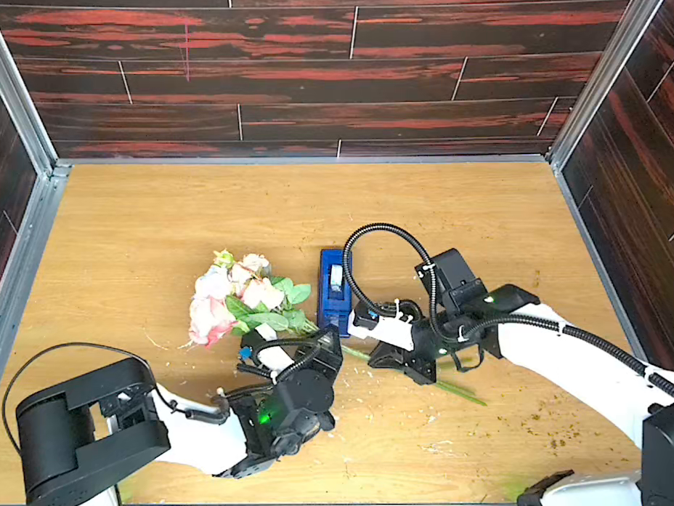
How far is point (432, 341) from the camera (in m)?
0.724
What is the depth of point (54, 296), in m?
1.007
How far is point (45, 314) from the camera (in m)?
0.983
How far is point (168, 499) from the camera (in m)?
0.793
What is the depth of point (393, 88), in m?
1.082
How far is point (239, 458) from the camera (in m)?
0.619
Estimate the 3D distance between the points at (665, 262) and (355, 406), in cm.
57.8
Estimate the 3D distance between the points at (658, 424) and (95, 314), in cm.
85.1
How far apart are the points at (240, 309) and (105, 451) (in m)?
0.364
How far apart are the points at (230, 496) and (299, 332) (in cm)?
26.3
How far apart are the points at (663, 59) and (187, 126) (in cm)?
89.9
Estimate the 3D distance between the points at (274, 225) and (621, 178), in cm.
68.0
